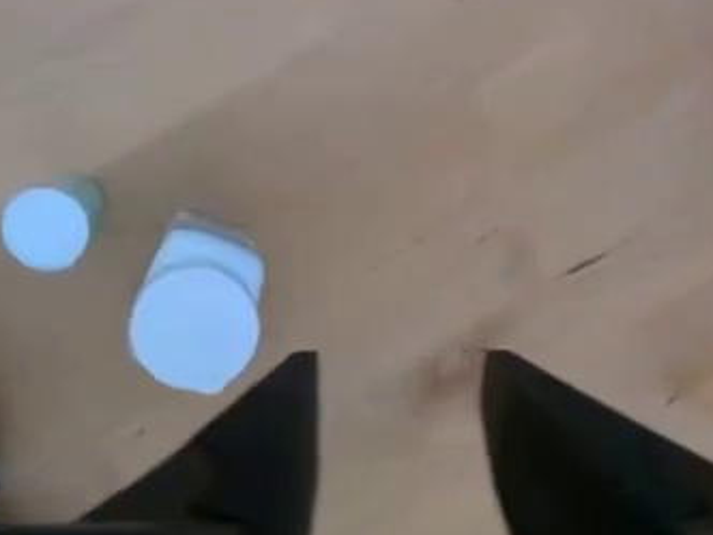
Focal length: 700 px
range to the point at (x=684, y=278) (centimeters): 34.1
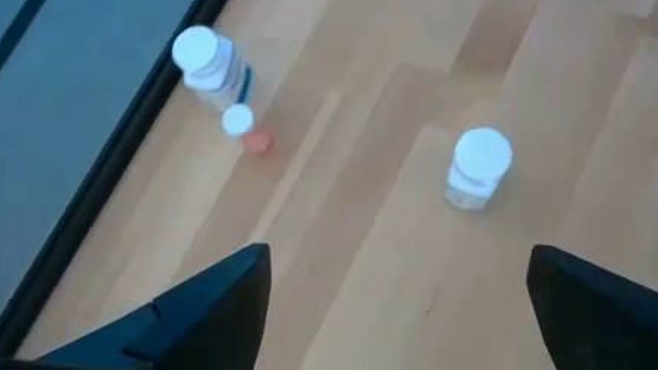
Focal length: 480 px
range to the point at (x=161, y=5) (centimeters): 155.1
